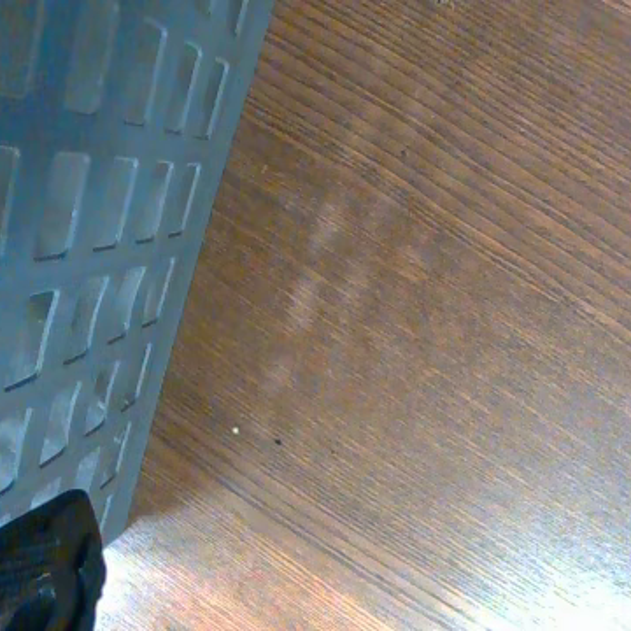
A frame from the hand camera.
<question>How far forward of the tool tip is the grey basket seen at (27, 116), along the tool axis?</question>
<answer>4.9 centimetres</answer>
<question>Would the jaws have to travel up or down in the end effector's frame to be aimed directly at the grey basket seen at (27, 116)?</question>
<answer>up</answer>
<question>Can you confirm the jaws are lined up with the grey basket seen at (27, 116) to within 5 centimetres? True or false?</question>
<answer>false</answer>
